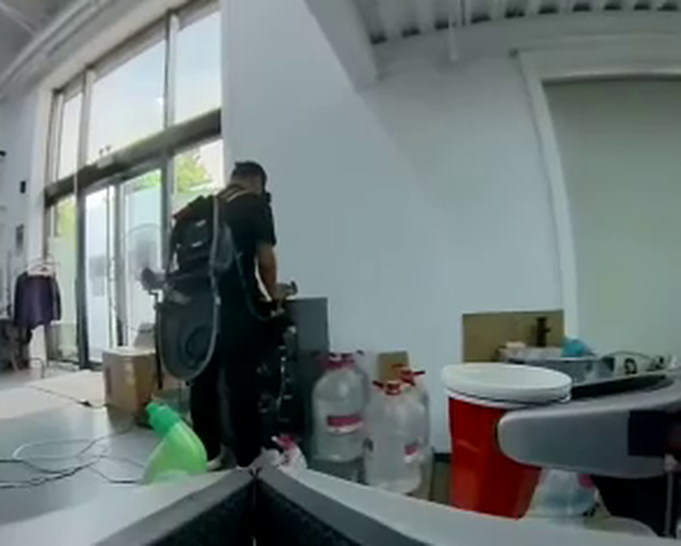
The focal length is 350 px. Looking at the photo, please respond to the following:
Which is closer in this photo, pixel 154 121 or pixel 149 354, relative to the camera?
pixel 149 354

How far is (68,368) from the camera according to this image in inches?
137.21

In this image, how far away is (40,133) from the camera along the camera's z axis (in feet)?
12.199

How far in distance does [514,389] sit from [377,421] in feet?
5.081

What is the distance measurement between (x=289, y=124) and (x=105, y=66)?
3.343 m

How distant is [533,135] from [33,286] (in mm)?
5027

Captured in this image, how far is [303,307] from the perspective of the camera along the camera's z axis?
1.796 meters

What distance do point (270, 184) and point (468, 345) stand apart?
1.762 m

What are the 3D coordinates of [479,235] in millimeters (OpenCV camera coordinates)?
(863, -230, 2188)

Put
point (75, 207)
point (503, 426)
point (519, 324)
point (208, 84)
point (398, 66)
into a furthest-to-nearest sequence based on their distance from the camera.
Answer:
point (75, 207)
point (208, 84)
point (398, 66)
point (519, 324)
point (503, 426)

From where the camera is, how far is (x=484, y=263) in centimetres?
217.6

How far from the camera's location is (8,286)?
3558 mm

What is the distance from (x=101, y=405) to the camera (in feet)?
7.595

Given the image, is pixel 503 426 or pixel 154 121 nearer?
pixel 503 426

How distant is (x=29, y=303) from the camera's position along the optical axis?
3.117m

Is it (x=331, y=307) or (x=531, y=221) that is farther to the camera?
(x=331, y=307)

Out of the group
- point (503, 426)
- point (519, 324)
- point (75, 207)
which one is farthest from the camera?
point (75, 207)

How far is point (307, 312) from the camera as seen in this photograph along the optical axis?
1849 millimetres

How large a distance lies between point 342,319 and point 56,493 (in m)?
1.941

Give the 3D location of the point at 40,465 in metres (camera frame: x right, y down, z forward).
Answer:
(-1.505, 1.020, 1.244)

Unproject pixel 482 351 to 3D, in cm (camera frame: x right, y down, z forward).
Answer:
(86.4, 46.3, 210.3)

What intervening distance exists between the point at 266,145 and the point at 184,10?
2533 mm

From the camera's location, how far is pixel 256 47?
2.670 metres
